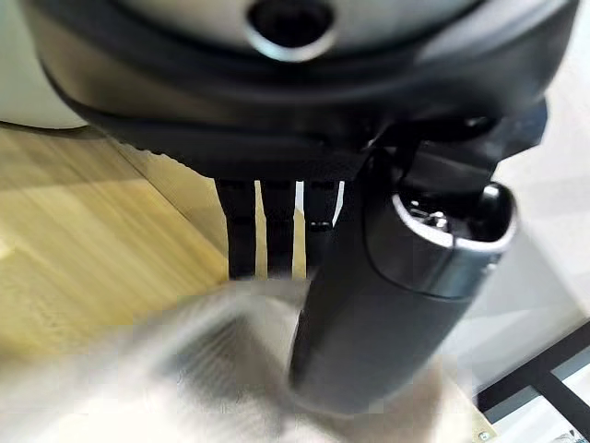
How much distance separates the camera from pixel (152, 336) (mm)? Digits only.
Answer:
101
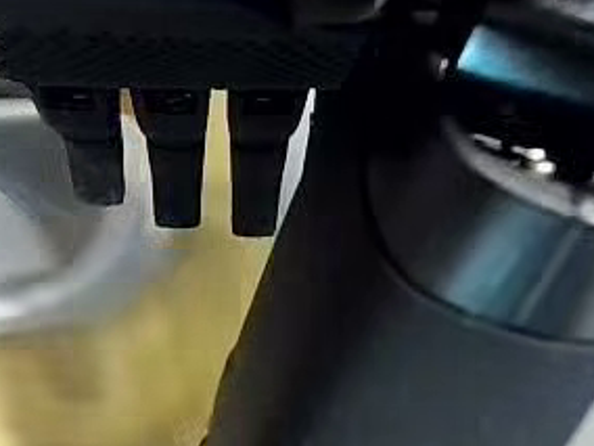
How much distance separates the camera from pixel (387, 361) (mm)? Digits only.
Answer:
66
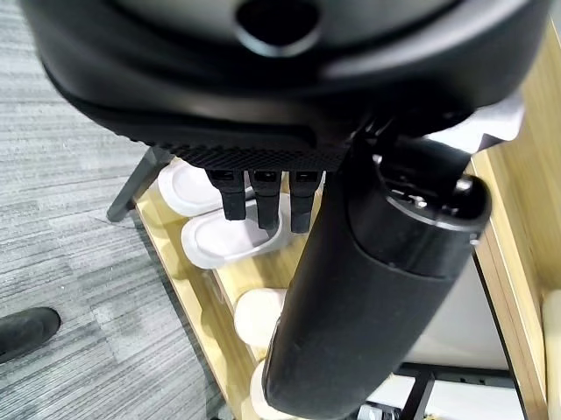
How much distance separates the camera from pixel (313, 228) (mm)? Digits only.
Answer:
77
